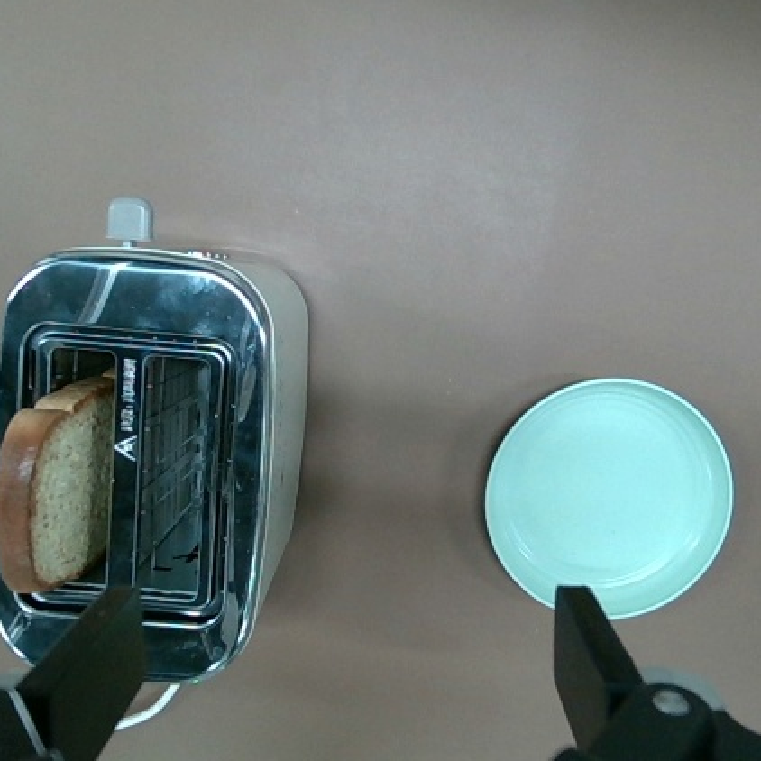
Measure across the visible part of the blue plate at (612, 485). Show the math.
True size ≈ 19.8 cm
Edge pixels: (489, 473), (728, 519)
Size in pixels = sqrt((728 - 489)^2 + (519 - 473)^2) = 243 px
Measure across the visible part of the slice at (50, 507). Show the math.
True size ≈ 10.2 cm
Edge pixels: (47, 588), (56, 391)
Size in pixels = sqrt((56 - 47)^2 + (588 - 391)^2) = 197 px
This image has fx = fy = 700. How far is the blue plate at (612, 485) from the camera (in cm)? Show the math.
Distance = focal length * true size / size in pixels = 700 * 19.8 / 243 = 57.0 cm
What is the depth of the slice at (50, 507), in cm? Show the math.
Distance = focal length * true size / size in pixels = 700 * 10.2 / 197 = 36.2 cm
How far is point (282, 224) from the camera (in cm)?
55.4
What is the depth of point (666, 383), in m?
0.568
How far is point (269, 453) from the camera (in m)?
0.396
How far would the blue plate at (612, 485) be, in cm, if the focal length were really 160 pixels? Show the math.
Distance = focal length * true size / size in pixels = 160 * 19.8 / 243 = 13.0 cm
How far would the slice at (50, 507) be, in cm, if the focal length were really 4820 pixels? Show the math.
Distance = focal length * true size / size in pixels = 4820 * 10.2 / 197 = 249.6 cm
